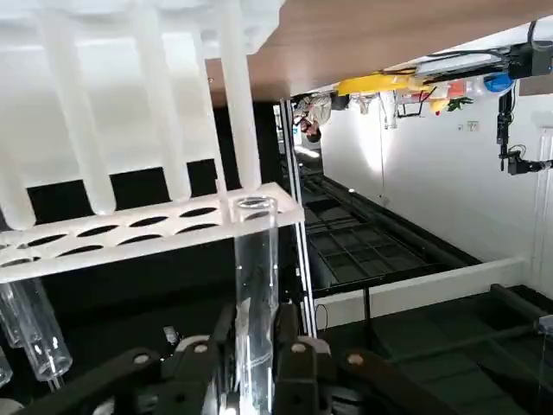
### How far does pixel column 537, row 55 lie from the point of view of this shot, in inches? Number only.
20.6

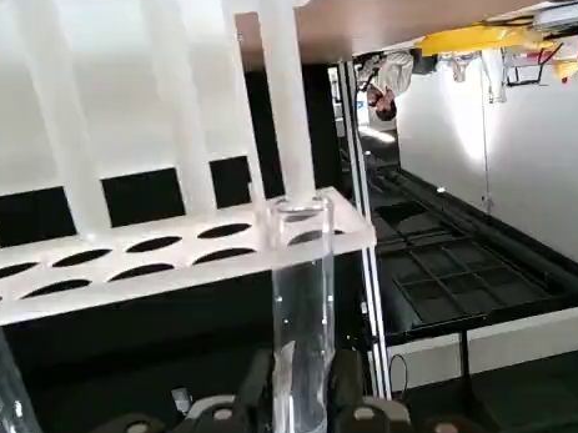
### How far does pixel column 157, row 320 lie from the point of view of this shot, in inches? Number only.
58.4

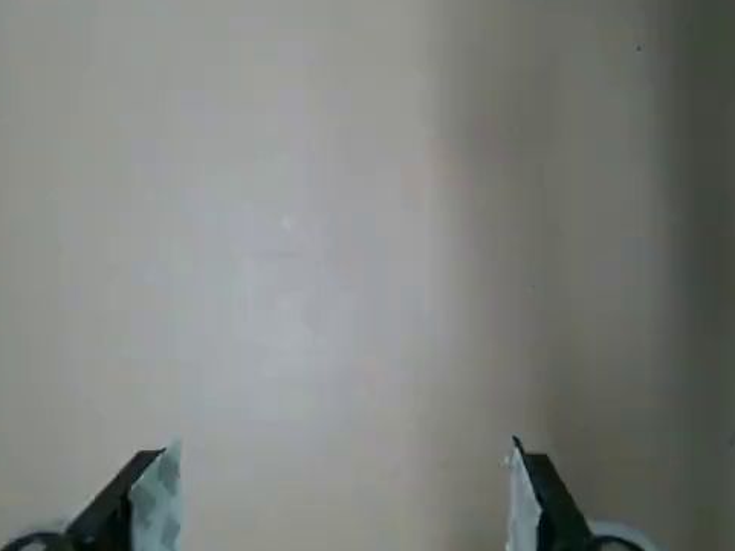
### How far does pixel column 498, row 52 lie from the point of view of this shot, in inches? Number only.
20.1

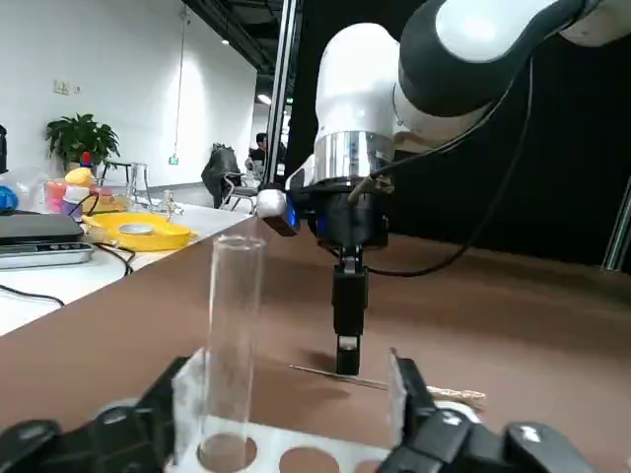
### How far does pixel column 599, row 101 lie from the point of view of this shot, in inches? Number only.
45.6

